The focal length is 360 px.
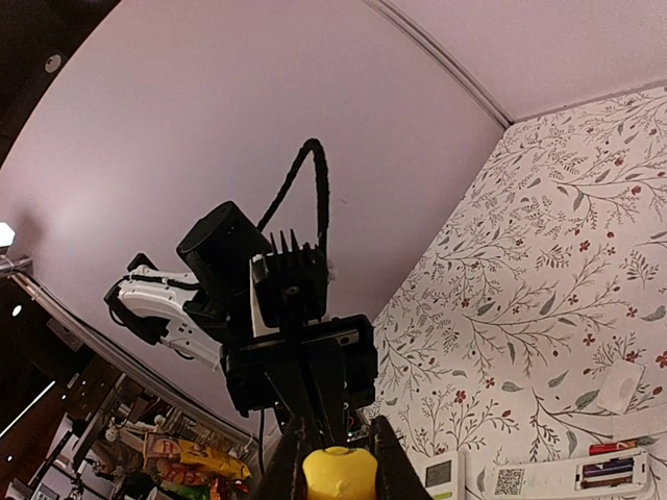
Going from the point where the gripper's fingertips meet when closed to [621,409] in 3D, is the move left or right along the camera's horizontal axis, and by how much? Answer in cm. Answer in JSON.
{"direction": "right", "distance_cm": 24.8}

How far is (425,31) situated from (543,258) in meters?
0.62

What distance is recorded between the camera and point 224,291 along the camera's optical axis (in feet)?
0.86

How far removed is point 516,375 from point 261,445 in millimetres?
640

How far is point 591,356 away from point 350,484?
342 mm

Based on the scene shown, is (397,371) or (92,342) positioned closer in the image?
(397,371)

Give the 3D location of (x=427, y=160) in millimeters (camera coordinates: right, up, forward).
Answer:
(216, 203, 791)

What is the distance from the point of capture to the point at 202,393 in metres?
0.74

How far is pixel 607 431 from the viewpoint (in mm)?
218

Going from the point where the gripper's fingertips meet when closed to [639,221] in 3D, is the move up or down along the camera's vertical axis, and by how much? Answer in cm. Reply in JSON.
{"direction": "up", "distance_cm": 8.4}

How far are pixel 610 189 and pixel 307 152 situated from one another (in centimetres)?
56.4

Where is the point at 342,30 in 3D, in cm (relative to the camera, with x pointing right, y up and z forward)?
(1.7, 50.2, 71.6)

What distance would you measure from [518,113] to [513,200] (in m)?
0.33

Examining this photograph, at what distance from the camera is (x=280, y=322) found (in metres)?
0.19

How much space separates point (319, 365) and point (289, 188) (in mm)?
570

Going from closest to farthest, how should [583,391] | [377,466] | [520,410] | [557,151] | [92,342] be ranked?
[377,466] < [583,391] < [520,410] < [557,151] < [92,342]

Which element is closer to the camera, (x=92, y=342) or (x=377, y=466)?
(x=377, y=466)

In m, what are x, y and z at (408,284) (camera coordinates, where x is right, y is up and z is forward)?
(0.151, -0.075, 0.721)

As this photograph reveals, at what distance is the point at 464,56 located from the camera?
28.36 inches

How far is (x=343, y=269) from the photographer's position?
0.77 m

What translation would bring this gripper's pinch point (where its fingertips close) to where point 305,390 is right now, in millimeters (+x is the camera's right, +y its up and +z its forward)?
(-17, -25, 92)

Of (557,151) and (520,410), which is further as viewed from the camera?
(557,151)

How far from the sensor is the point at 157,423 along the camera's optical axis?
40.20 inches

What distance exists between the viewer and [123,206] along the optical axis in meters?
0.66

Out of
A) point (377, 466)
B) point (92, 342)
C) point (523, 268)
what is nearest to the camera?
point (377, 466)

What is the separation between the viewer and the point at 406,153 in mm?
778

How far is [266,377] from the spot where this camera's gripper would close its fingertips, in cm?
11.6
